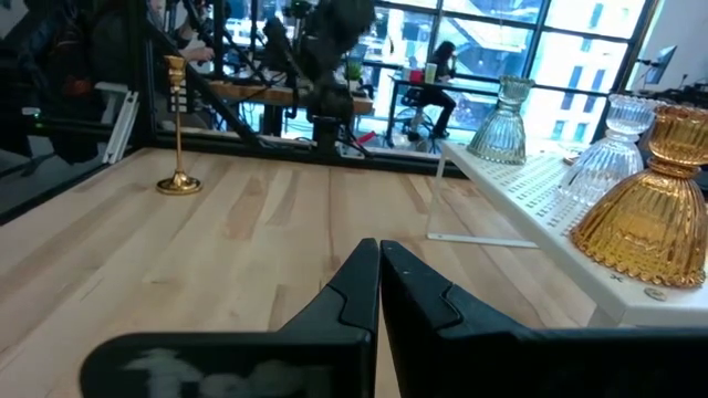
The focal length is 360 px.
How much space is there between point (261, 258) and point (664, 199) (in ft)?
1.181

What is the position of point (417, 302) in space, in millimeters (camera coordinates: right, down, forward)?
(12, 20, 68)

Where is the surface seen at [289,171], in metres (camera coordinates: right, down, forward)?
(-0.121, -0.045, 0.699)

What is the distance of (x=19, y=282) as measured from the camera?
0.329 metres

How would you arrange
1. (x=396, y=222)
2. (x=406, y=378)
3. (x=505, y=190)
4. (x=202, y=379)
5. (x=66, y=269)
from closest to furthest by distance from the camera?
(x=202, y=379) → (x=406, y=378) → (x=505, y=190) → (x=66, y=269) → (x=396, y=222)

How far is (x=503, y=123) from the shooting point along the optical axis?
405 millimetres

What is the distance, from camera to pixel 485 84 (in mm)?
3715

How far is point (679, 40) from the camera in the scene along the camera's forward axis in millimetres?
3327

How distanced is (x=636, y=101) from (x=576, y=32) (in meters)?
4.260

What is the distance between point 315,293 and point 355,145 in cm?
46.7

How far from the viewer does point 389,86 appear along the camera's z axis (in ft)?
12.119

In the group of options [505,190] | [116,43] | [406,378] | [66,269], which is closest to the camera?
[406,378]

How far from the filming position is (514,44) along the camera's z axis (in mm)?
3613

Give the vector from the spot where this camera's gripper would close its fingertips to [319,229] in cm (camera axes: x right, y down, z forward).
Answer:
(-5.6, 2.9, 38.8)

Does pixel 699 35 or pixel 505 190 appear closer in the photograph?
pixel 505 190

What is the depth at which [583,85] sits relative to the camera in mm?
3847

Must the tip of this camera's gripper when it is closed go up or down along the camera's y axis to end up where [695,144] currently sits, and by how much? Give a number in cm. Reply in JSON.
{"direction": "up", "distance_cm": 4.7}

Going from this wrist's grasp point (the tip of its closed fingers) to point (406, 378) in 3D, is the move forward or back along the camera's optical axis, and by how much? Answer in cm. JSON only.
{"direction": "back", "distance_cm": 3.2}

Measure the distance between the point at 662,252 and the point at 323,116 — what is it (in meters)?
0.606

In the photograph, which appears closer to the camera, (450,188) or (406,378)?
(406,378)

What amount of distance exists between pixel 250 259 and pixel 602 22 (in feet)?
15.030

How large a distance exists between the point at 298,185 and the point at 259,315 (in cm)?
33.4

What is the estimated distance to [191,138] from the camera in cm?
76.4

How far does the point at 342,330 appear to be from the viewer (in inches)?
2.26

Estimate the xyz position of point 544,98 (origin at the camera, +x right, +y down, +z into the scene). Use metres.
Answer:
(2.090, -1.041, 3.861)

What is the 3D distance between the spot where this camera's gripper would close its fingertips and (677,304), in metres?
0.171

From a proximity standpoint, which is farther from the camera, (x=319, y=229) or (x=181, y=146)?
(x=181, y=146)
